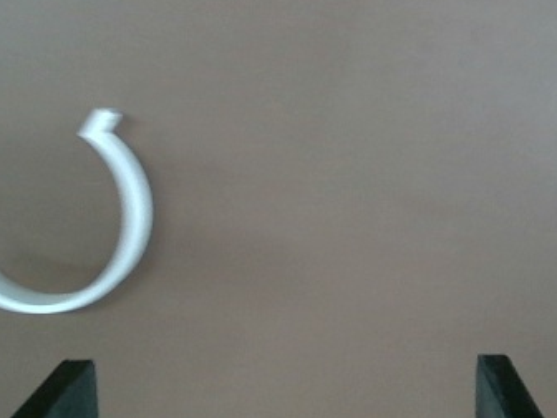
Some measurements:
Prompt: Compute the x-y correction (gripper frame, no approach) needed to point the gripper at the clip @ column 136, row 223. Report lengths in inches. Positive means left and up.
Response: 5.7, -1.7

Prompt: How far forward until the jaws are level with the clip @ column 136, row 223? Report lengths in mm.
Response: 347

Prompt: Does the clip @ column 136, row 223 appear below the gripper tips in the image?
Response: no

